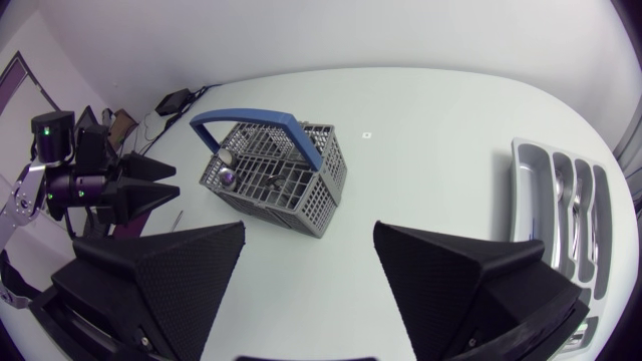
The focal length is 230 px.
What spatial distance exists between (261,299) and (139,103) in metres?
1.740

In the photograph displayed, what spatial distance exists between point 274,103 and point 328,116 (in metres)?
0.200

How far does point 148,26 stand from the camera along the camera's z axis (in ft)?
2.188

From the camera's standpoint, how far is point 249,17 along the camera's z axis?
57.9 centimetres

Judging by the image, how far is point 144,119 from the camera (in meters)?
1.145

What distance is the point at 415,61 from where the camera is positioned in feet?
1.777

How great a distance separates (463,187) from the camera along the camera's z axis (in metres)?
0.328

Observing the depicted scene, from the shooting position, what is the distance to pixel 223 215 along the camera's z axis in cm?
47.7

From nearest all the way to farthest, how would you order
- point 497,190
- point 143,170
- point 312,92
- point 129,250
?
point 129,250
point 143,170
point 497,190
point 312,92

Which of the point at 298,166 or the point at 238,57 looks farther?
the point at 238,57

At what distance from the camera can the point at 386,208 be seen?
0.363 m

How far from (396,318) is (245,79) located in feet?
2.999

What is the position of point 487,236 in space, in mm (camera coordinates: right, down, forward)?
(276, 106, 269)

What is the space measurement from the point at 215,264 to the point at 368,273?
29.6cm

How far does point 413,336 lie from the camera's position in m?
0.063

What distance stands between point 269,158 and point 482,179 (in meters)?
0.367

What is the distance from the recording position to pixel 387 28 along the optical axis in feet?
1.605

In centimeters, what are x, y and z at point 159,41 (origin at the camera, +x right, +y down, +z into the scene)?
(-68.7, -57.8, 74.4)

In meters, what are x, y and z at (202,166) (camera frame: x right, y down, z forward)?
(-0.316, -0.006, 0.606)

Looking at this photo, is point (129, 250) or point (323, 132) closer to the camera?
point (129, 250)

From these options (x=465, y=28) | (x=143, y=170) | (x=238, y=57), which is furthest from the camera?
(x=238, y=57)

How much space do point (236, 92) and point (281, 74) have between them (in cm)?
19.1
